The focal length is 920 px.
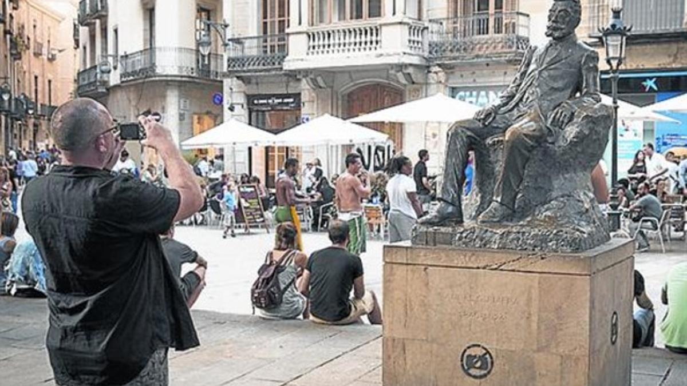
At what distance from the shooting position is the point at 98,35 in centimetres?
3681

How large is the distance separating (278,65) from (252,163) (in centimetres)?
320

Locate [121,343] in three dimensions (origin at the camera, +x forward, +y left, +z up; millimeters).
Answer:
(3207, 770, -523)

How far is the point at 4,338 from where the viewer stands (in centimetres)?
725

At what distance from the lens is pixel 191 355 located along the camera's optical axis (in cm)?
665

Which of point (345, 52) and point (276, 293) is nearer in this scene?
point (276, 293)

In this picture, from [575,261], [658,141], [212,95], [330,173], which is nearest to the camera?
[575,261]

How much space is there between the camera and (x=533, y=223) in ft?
16.6

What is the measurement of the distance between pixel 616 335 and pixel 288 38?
20717 millimetres

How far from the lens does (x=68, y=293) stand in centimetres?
329

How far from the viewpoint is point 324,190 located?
17.5 metres

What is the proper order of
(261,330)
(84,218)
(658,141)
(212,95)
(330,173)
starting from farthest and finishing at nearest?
(212,95), (330,173), (658,141), (261,330), (84,218)

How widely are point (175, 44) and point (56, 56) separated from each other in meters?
38.9

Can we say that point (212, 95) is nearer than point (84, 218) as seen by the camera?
No

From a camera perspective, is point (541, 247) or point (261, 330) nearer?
point (541, 247)

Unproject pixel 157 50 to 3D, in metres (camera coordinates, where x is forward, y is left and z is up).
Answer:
(30.31, 6.09, 4.69)

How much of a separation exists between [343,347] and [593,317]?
2464 mm

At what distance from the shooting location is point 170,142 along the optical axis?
133 inches

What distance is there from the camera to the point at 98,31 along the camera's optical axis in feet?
121

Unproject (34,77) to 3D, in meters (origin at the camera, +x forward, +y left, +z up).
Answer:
(59.47, 19.88, 7.44)

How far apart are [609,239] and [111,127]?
10.6 ft

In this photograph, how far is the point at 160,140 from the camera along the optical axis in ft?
11.1

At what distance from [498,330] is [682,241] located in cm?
1095
